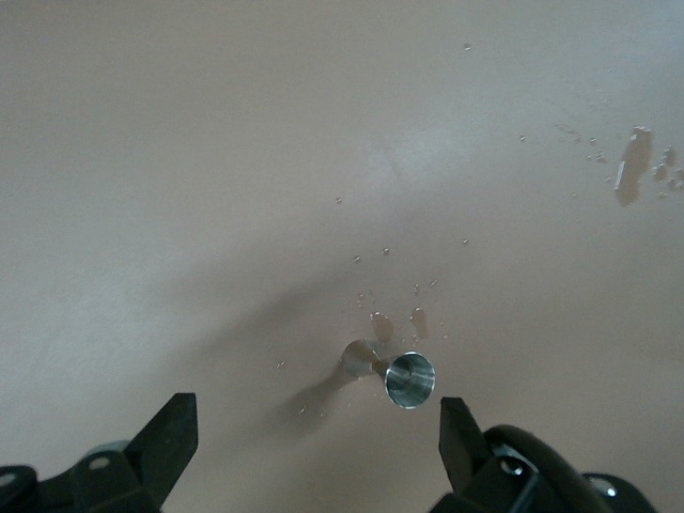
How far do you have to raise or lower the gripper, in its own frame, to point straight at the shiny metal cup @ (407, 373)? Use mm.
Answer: down 56 millimeters
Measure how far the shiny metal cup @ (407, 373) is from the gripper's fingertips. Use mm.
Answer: about 219 millimeters
